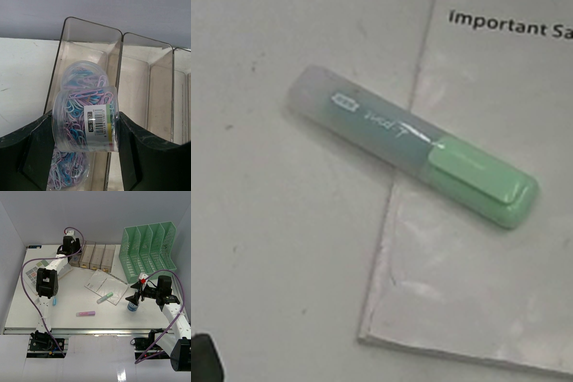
<question>The green highlighter near (415, 145) is how far from the spot at pixel (245, 296)?
A: 13.9 cm
B: 20.6 cm
C: 9.4 cm
D: 6.3 cm</question>
<answer>C</answer>
<question>The spot at pixel (373, 350) is how far from the spot at pixel (452, 342)?
A: 6.5 cm
B: 3.2 cm</question>
<answer>B</answer>
<question>what is distance between the spot at pixel (357, 336) and the spot at pixel (425, 93)
A: 23.0 cm
B: 11.7 cm
C: 45.1 cm
D: 5.9 cm</question>
<answer>B</answer>
<question>Range to the spot at pixel (425, 93)?
A: 83.8 cm
B: 129.8 cm
C: 54.1 cm
D: 35.0 cm</question>
<answer>D</answer>
<question>Between the spot at pixel (419, 297) and the spot at pixel (271, 290), what's the distance?
A: 6.3 cm
B: 3.2 cm</question>
<answer>A</answer>
